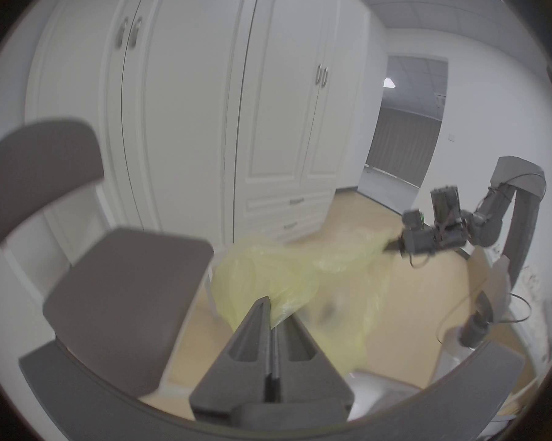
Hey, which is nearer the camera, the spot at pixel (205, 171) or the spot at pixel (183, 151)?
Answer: the spot at pixel (183, 151)
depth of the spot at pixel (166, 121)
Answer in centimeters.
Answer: 38.6 centimetres
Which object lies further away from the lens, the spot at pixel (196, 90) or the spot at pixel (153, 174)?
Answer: the spot at pixel (153, 174)
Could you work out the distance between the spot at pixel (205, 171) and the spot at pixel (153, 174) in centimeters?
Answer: 18.9 centimetres
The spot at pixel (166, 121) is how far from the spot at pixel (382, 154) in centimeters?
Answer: 705.2 centimetres
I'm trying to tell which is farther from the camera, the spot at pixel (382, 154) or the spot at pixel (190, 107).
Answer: the spot at pixel (382, 154)
